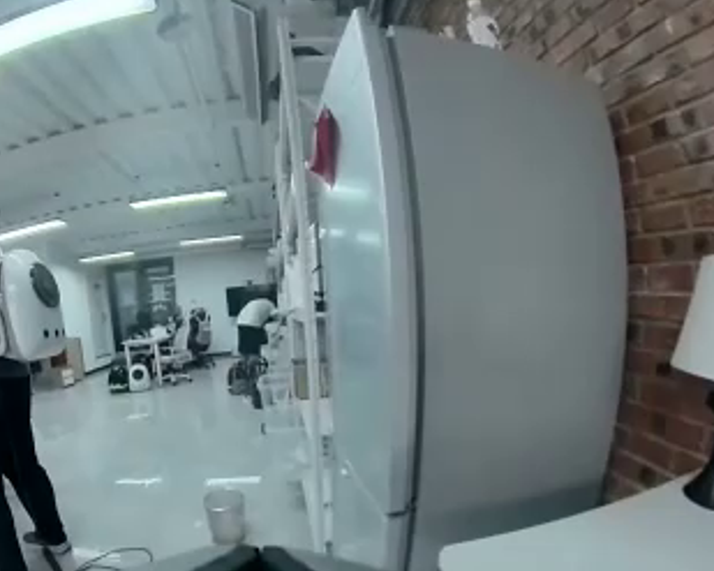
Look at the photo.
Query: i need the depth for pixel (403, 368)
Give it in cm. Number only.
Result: 52.2
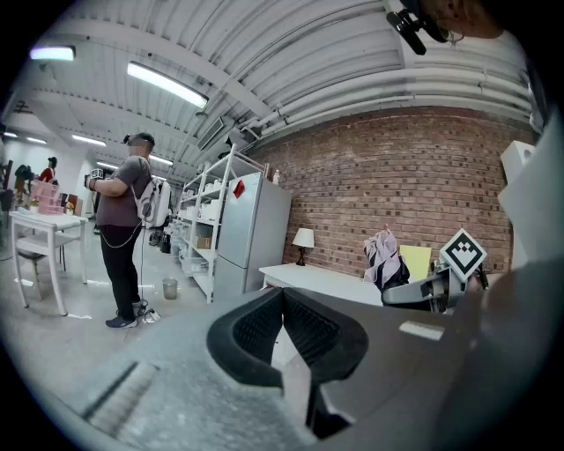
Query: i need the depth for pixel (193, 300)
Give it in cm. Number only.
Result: 133.1
